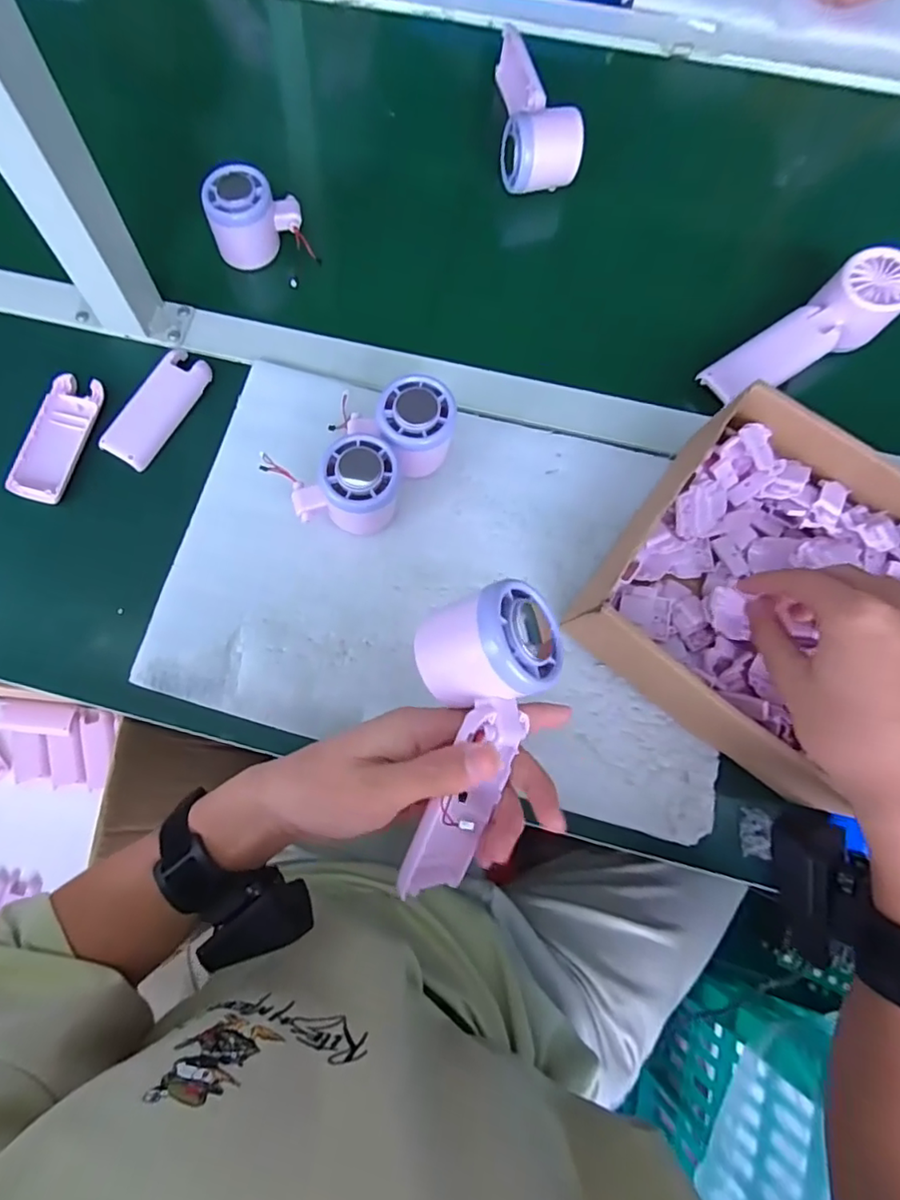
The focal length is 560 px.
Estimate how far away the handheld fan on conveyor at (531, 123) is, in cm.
50.7
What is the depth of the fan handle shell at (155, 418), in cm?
45.2
